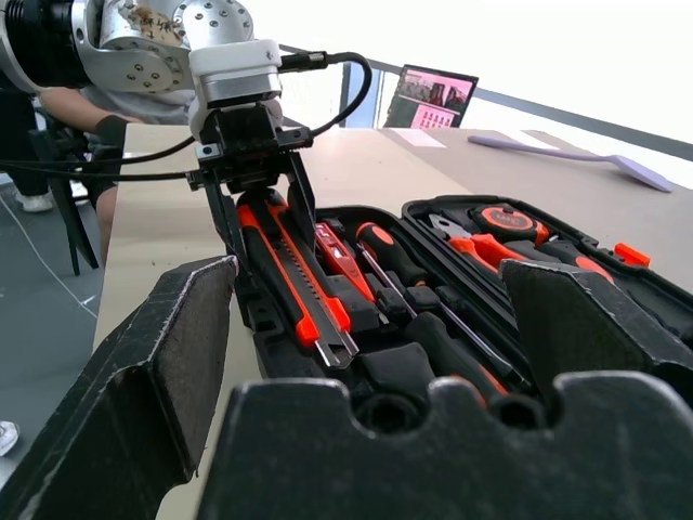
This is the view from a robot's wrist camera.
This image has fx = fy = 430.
(1) Guess how far point (69,68) is from the lens. [inches]
Solution: 11.1 inches
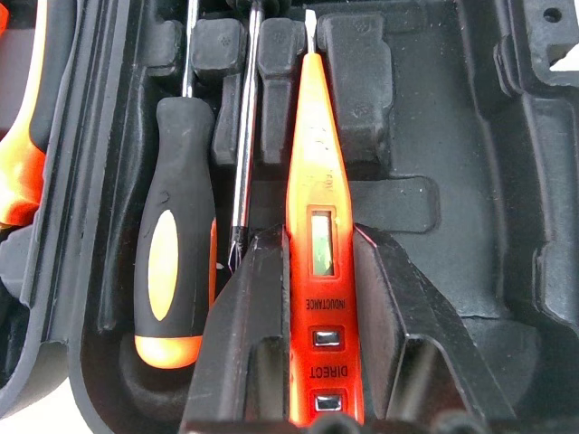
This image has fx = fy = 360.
(2) Guess how far point (160,174) is from the lens. [inches]
Solution: 4.4 inches
